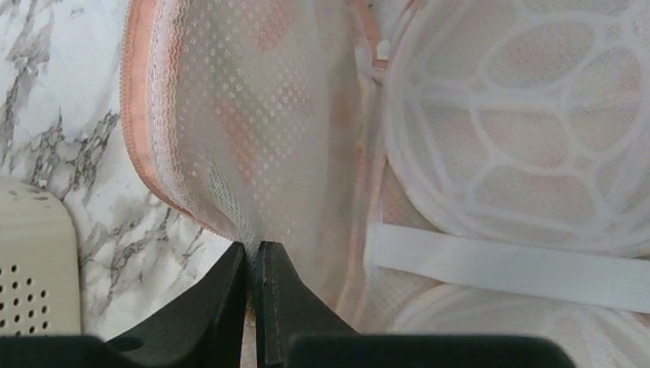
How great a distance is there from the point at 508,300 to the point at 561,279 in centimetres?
2.6

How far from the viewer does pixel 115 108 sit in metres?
0.32

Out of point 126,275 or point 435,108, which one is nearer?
point 435,108

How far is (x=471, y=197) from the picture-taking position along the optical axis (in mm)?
250

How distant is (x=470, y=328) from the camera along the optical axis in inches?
9.91

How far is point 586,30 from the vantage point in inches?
9.15

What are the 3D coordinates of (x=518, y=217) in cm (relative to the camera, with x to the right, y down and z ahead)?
(9.3, 1.6, 24.4)

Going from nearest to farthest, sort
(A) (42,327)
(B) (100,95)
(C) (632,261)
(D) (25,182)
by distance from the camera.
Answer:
(C) (632,261) < (A) (42,327) < (B) (100,95) < (D) (25,182)

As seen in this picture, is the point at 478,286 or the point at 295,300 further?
the point at 478,286

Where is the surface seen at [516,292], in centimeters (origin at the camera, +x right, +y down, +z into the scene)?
(9.3, 5.4, 24.5)

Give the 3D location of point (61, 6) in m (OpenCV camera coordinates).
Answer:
(-0.191, -0.130, 0.333)

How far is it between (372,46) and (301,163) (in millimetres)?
121

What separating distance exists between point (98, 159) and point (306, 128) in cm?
22.6

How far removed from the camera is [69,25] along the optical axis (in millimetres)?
331

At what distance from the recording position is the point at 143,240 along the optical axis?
31.6 centimetres

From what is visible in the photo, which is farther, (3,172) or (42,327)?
(3,172)

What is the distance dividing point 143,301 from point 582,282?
0.26 metres

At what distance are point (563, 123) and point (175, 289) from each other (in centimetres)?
24.3

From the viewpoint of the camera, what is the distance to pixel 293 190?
16.0 centimetres

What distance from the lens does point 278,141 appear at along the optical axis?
0.497ft

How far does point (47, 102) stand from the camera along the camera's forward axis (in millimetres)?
340

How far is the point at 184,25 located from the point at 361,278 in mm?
176

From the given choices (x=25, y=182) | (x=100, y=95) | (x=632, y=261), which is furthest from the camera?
(x=25, y=182)
